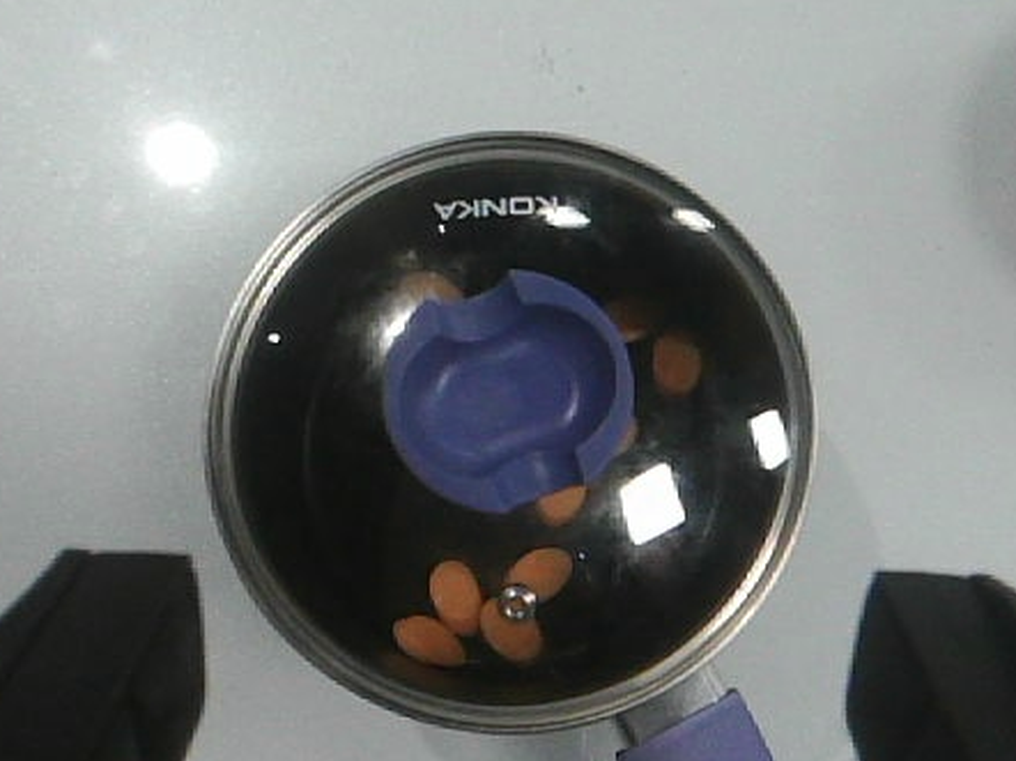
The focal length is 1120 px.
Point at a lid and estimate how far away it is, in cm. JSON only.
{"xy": [511, 431], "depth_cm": 27.4}
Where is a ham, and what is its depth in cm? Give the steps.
Location: (472, 603)
Edge pixels: (456, 562), (456, 633)
Span in pixels = 633 - 562 = 71 px
Physical span ≈ 1.9 cm
Distance = focal length · physical span / span in pixels = 1120 · 1.9 / 71 = 30.0 cm
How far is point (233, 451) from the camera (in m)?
0.321
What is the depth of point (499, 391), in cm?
27.7
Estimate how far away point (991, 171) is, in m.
0.411
